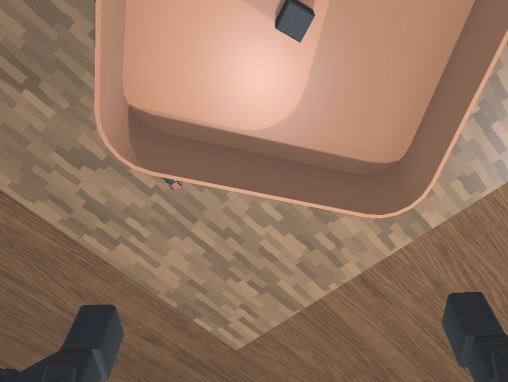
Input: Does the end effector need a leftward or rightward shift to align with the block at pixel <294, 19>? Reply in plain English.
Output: Should be right.
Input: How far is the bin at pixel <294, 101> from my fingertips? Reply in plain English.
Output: 14.7 inches.
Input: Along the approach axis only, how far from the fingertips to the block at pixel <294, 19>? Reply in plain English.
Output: Around 13.4 inches forward.
